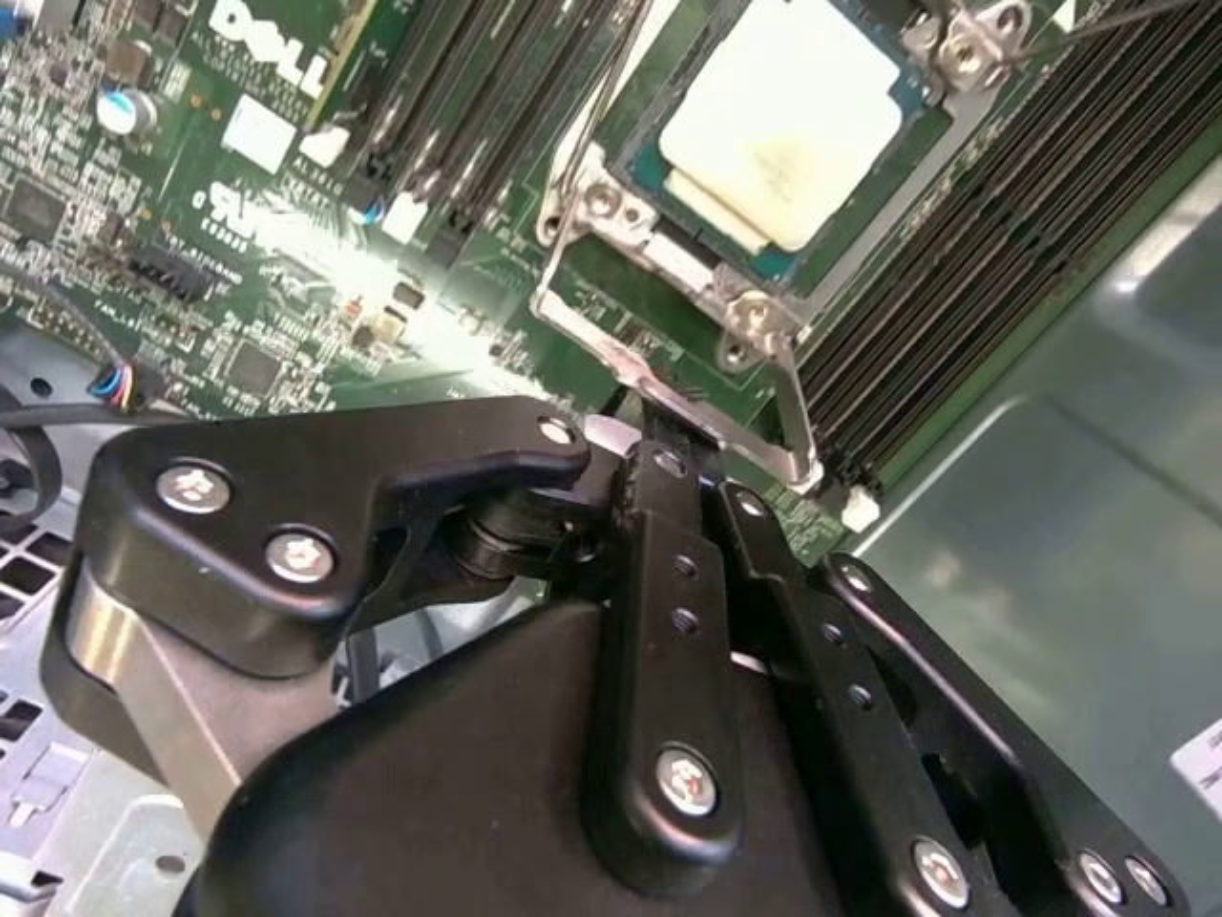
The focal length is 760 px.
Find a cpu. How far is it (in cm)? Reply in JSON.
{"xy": [783, 119], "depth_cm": 16.7}
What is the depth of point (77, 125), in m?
0.170
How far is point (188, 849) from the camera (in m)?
0.157
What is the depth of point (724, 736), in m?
0.072
